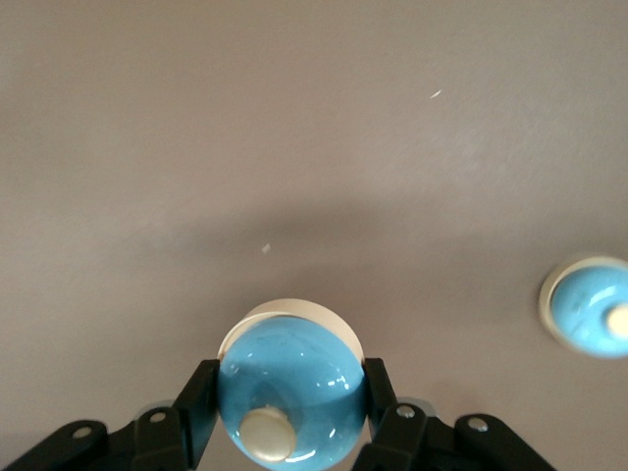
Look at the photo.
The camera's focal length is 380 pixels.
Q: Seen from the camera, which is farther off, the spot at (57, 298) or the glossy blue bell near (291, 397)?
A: the spot at (57, 298)
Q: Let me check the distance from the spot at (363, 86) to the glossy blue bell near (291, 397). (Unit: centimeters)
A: around 22.2 centimeters
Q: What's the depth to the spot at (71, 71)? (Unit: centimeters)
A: around 31.0 centimeters
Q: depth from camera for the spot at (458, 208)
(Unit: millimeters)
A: around 269 millimeters
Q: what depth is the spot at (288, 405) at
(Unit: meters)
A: around 0.125 meters
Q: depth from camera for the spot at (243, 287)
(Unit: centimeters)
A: around 30.4 centimeters
